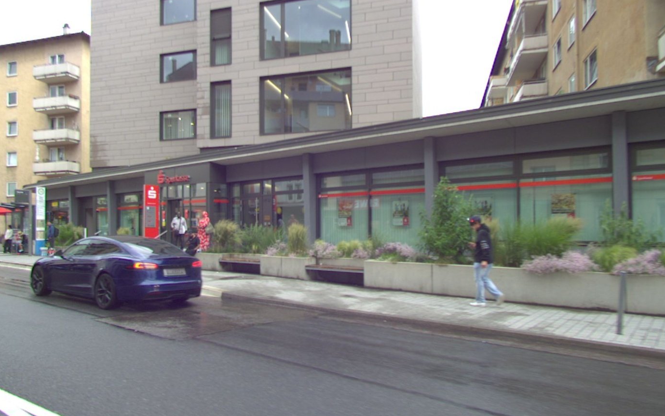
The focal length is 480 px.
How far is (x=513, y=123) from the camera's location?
47.4ft

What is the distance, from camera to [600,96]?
12657mm

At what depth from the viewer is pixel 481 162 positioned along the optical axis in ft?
51.0

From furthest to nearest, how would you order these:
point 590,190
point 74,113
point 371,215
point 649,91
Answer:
point 74,113, point 371,215, point 590,190, point 649,91

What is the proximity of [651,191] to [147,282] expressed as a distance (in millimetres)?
12668

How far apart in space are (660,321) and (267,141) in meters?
17.0

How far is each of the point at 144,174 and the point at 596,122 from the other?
66.6 feet

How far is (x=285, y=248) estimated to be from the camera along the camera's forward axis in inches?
618

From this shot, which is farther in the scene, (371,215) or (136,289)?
(371,215)

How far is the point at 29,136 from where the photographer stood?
41.3 metres

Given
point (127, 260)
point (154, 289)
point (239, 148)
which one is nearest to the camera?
point (154, 289)

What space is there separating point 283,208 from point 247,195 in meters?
5.92

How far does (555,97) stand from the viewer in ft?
46.5

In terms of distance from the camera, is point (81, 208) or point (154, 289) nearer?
point (154, 289)

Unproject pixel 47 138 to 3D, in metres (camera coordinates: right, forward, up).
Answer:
(-24.33, 38.97, 5.80)

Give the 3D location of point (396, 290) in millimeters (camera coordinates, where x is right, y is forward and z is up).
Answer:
(1550, 12136, -2005)

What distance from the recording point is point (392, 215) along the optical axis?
58.0 feet

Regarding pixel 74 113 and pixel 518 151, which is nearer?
pixel 518 151

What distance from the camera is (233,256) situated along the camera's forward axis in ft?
53.9

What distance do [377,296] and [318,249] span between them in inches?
131

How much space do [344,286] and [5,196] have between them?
137ft

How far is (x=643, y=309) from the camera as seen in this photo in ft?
30.6

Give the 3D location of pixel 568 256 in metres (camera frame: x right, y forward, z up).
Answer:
(5.03, 10.90, -1.02)
